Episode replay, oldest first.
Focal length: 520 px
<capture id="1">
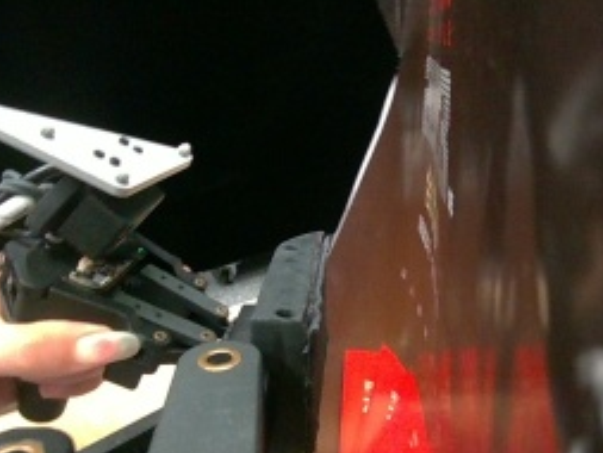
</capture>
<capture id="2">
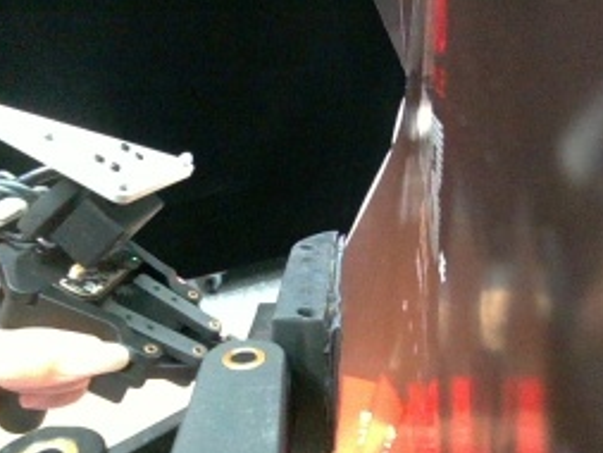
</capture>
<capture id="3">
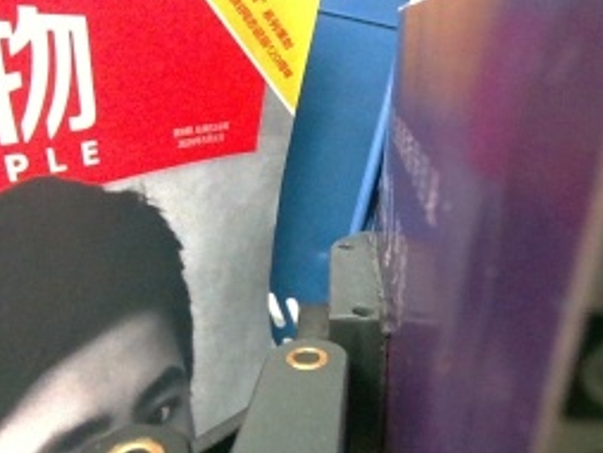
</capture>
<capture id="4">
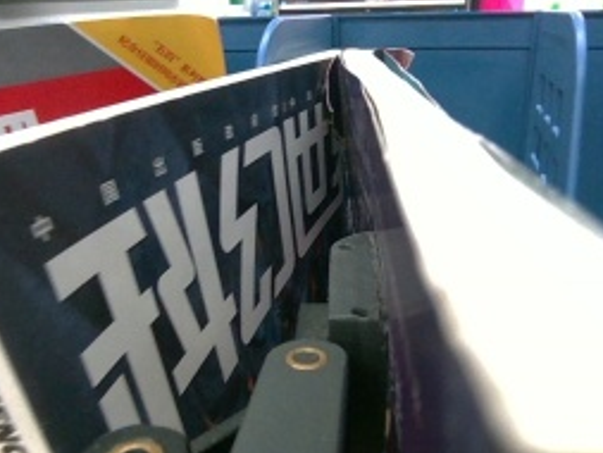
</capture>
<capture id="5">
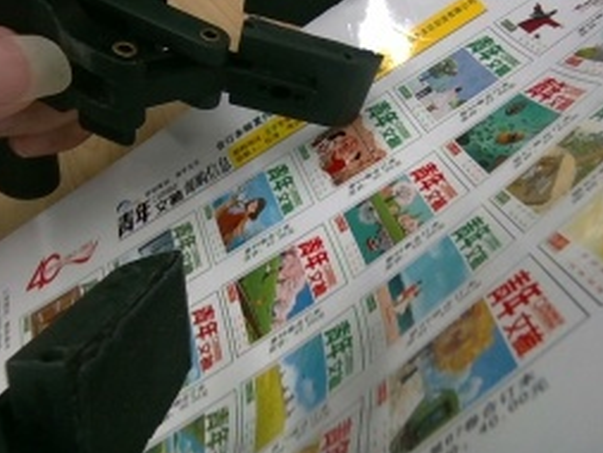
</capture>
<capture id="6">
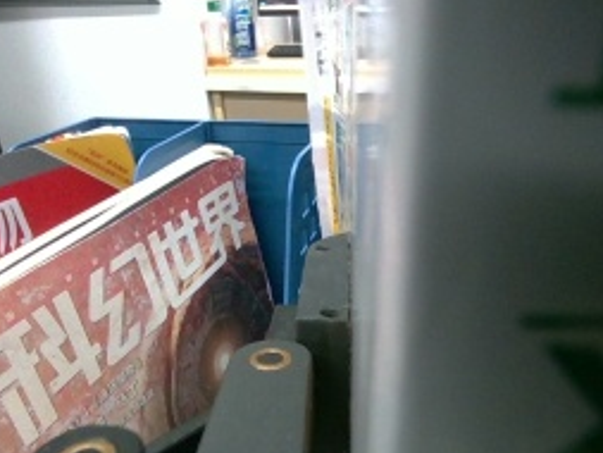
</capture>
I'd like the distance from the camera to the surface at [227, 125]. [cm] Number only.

34

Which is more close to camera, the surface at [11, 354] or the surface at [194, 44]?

surface at [11, 354]

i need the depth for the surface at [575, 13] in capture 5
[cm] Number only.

14

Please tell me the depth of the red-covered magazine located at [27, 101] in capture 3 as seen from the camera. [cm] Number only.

12

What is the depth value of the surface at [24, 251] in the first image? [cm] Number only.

24

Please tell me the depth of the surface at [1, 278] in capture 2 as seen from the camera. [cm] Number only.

23

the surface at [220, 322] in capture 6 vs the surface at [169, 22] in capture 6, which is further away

surface at [169, 22] in capture 6

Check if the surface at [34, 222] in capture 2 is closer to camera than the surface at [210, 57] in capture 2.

yes

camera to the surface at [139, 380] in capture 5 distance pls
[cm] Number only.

8

